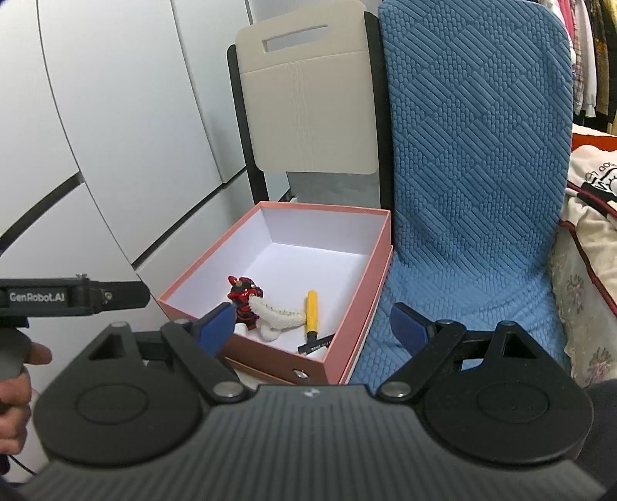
(1) Estimate depth: pixel (306, 38). I need it in millimetres.
Solution: 435mm
(2) Distance from camera: which is greater, pixel (291, 181) or the blue bumpy cushion at pixel (463, 174)?
Solution: pixel (291, 181)
(3) Depth of pixel (396, 33) from the viewer? I need it in millimetres.
Solution: 366mm
(4) Depth of pixel (361, 62) from the viewer? I need it in millimetres.
Solution: 420mm
(5) How far does the camera sit from pixel (214, 365)? I need it in millimetres.
Solution: 66mm
(6) How far apart, point to point, are pixel (93, 279) and pixel (291, 181)? I need it in millimetres.
Solution: 801mm
